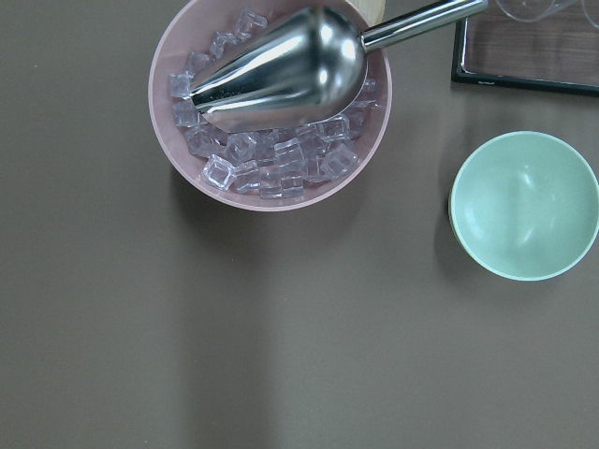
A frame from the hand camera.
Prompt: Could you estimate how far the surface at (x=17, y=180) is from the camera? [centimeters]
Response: 44.9

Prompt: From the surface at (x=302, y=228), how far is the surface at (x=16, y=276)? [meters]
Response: 0.299

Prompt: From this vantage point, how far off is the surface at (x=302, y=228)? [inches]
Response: 17.4

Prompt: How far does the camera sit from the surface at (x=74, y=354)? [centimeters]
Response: 44.1

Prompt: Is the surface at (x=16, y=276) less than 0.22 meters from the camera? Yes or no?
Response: No.

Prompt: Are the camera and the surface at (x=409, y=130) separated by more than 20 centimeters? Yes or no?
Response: Yes.

